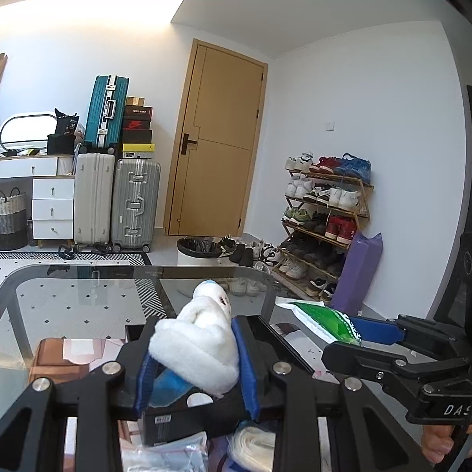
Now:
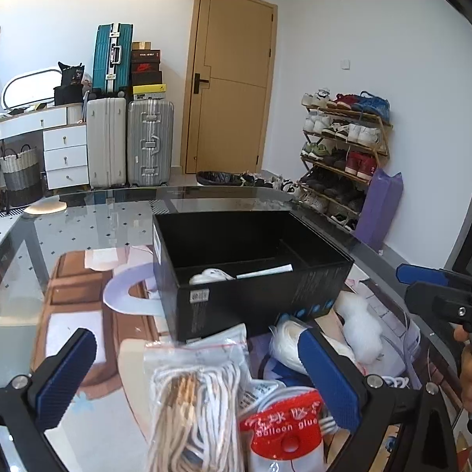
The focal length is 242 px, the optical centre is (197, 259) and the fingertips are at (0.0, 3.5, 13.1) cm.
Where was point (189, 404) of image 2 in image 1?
out of view
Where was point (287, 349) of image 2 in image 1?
[242, 455]
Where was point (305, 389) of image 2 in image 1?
out of view
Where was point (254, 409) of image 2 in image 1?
out of view
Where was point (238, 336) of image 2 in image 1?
[199, 442]
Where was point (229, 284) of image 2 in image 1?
[190, 409]
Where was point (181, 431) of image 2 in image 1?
out of view
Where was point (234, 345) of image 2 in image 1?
[194, 451]
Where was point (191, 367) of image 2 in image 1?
[157, 470]
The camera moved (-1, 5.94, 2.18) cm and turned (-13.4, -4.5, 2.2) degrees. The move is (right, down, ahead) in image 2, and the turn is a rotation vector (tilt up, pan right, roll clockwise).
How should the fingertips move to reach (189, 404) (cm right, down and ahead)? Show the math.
Same point in image 1: out of view, so can't triangulate
Estimated depth ~ 12.8 cm
Right of the camera ~ -0.5 cm
Down from the camera ~ 8.8 cm
From the fingertips = (right, down, depth) - fingertips = (-0.5, 8.8, 12.8) - (0.0, 3.5, 13.1) = (-0.5, 5.3, -0.3) cm
Between the fingers? no
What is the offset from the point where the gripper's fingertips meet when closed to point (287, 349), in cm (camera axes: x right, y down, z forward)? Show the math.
Same point in image 1: (242, 455)
Lens distortion: too large to triangulate
Estimated depth ~ 16.5 cm
Right of the camera ~ 6.8 cm
Down from the camera ~ 6.8 cm
From the fingertips = (right, down, depth) - fingertips = (6.8, 6.8, 16.5) - (0.0, 3.5, 13.1) = (6.8, 3.3, 3.4) cm
Between the fingers? no
